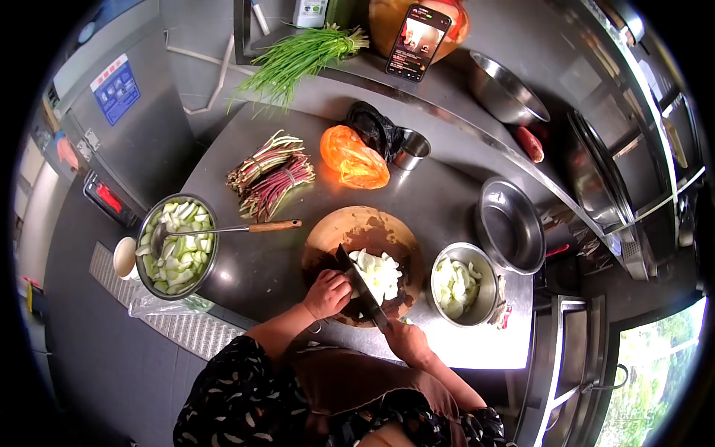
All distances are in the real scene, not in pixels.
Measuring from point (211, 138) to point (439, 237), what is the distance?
1.101 m

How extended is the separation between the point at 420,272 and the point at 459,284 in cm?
13.3

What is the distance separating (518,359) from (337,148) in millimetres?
1052

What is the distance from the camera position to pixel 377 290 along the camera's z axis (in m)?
0.560

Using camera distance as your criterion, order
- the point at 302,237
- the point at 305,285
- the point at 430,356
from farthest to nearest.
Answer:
the point at 302,237, the point at 305,285, the point at 430,356

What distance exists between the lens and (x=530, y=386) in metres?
0.842

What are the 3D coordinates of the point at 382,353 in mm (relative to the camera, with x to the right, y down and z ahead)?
(53, 324, 571)

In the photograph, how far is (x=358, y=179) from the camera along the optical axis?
72.8 cm

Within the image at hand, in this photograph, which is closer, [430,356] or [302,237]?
[430,356]

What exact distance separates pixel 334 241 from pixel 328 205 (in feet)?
0.427

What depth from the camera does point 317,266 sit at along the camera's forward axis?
555mm

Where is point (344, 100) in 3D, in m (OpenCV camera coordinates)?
(-0.066, -0.486, 0.718)

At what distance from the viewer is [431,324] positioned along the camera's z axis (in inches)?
24.96

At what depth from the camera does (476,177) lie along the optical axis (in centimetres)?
90.8

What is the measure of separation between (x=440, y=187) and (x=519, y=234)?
43.5cm

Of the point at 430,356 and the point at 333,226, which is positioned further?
the point at 333,226

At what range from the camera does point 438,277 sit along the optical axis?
25.33 inches

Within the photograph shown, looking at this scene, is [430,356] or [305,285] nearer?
[430,356]

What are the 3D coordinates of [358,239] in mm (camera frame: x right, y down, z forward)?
(-13, 10, 620)

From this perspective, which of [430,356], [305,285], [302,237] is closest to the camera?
[430,356]

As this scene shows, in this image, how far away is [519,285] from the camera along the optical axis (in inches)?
30.83

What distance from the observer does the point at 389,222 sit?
0.657 meters

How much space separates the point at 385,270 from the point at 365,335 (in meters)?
0.184
